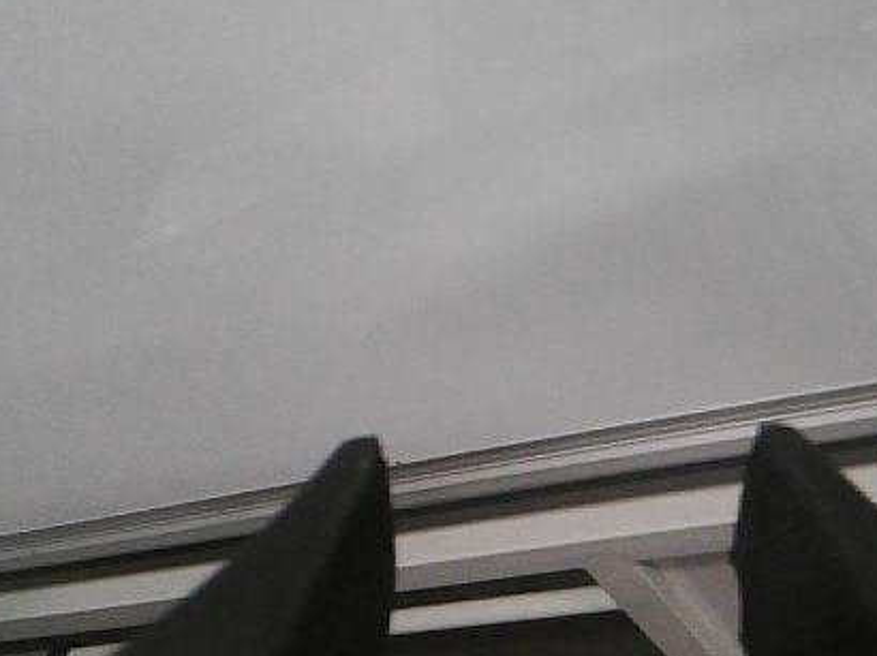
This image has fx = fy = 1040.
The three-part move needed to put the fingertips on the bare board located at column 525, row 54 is 0.9 cm to the left, 2.6 cm up and 12.5 cm forward.
